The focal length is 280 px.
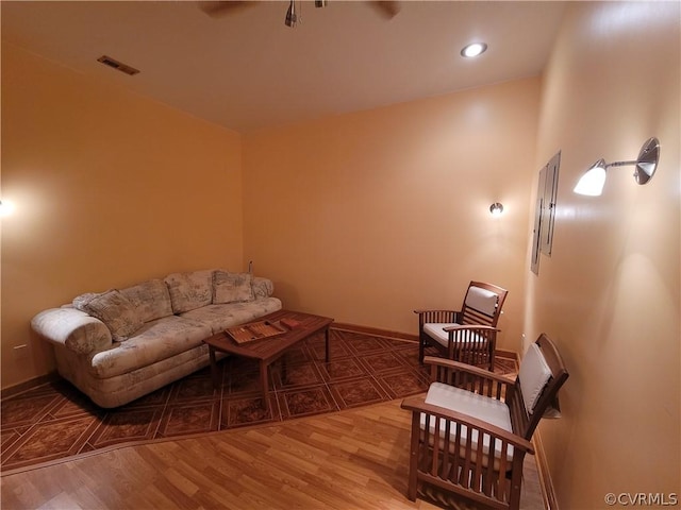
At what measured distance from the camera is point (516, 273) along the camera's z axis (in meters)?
3.05

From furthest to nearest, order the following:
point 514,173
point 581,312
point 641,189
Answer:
point 514,173 > point 581,312 > point 641,189

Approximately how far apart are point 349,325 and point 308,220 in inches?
64.3

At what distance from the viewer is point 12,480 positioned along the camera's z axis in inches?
63.0

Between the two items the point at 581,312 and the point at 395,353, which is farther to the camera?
the point at 395,353

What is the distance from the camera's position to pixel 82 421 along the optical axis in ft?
6.88

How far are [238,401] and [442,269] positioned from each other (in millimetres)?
2544

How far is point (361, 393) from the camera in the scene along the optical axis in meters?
2.48

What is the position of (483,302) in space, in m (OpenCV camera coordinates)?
(1.45, 0.48, 2.84)

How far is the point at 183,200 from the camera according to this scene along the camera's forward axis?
371cm

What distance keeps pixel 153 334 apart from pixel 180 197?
1.91 meters

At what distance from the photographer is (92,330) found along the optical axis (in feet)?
6.97

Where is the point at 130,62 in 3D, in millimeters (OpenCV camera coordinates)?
(-1915, -1760, 2549)

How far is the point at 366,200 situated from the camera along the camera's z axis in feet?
12.1

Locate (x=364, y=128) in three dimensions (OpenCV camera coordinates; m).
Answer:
(0.31, -1.65, 3.63)

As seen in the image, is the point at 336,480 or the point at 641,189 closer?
the point at 641,189

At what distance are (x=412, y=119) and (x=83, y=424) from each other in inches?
165

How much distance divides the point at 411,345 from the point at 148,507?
274 cm

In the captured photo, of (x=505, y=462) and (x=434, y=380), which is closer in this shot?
(x=505, y=462)

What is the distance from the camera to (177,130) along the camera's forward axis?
11.7ft

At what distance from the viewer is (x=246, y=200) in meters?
4.56

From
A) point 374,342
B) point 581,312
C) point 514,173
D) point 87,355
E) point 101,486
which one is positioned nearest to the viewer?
point 581,312

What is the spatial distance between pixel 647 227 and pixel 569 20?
6.03 feet
